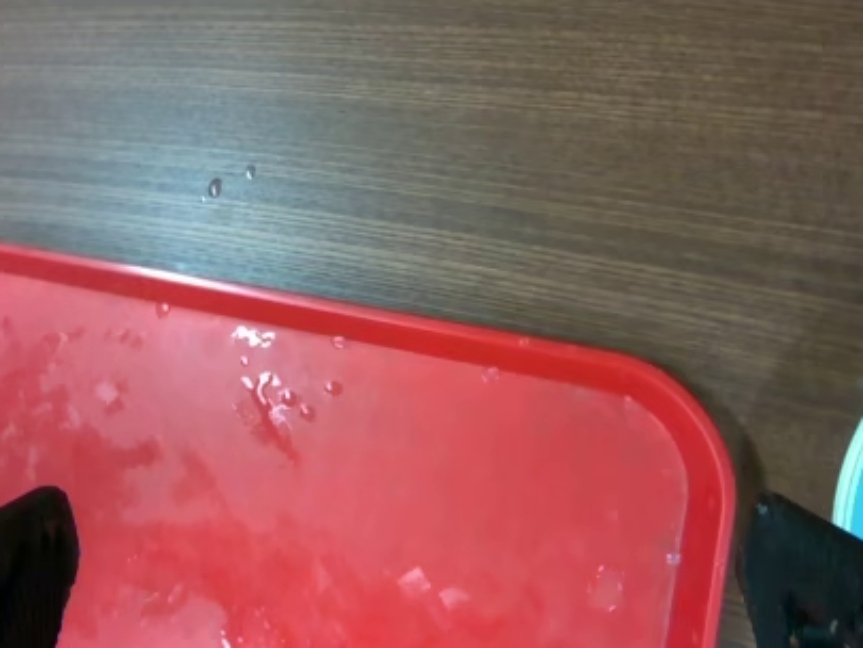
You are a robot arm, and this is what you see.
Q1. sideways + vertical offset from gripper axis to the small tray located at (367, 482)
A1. Left by 1.7 centimeters, then down by 12.8 centimeters.

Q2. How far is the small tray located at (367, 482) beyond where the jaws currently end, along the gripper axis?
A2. 15.3 centimeters.

